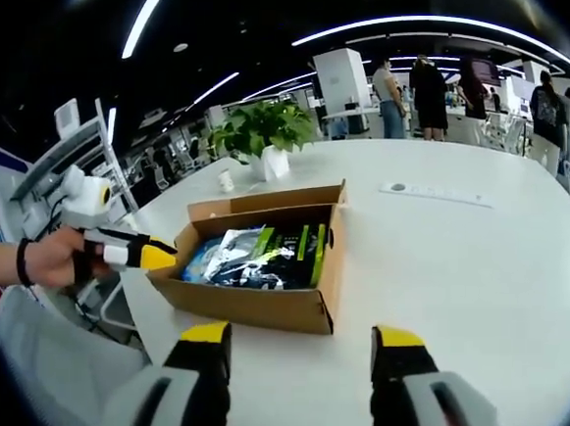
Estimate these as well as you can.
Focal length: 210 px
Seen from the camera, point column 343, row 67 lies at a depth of 4.306 m.
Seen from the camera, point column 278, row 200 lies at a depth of 0.479 m.
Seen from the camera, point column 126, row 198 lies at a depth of 1.764 m.
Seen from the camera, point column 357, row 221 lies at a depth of 0.385 m.
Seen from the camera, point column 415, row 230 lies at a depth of 0.310 m.
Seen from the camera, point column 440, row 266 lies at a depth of 0.226 m.
